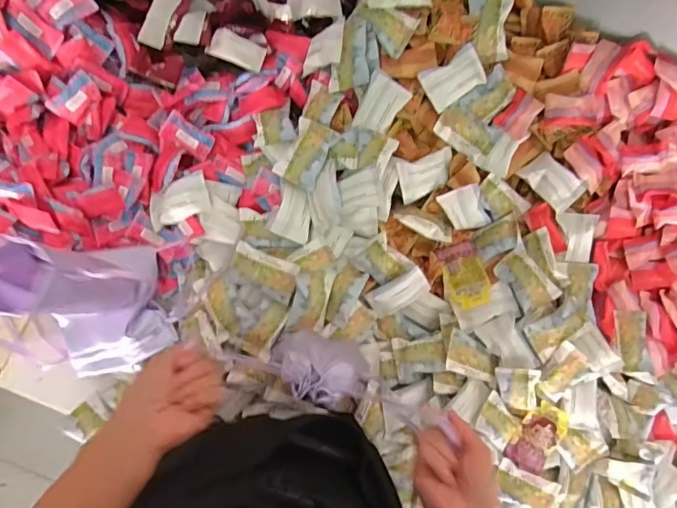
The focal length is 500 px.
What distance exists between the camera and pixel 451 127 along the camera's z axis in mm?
580

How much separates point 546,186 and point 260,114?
35.5 centimetres

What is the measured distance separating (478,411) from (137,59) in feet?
1.87

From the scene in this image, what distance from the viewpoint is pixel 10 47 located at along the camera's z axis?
550 millimetres

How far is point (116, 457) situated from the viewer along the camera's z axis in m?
0.40

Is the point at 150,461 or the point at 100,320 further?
the point at 100,320

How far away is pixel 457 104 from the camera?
0.59 meters

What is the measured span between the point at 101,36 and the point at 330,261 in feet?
1.21

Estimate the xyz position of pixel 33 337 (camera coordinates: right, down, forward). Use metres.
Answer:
(-0.363, 0.100, 0.622)

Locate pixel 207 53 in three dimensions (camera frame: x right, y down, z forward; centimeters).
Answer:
(-15.0, -23.1, 58.2)

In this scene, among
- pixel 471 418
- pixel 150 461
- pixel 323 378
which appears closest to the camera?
pixel 150 461

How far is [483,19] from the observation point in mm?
569

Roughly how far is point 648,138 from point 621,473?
0.44 m

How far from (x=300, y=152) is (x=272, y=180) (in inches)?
2.09

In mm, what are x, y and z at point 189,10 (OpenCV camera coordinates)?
(-171, -281, 587)

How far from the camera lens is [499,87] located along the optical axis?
591 mm

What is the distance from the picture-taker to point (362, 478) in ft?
1.42

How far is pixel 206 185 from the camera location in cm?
58.7

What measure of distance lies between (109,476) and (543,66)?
0.63 meters

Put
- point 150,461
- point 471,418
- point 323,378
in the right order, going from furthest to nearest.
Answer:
point 471,418 → point 323,378 → point 150,461

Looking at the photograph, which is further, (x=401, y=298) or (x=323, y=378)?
(x=401, y=298)

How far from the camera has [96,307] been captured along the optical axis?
0.54m

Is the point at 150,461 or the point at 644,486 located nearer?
the point at 150,461
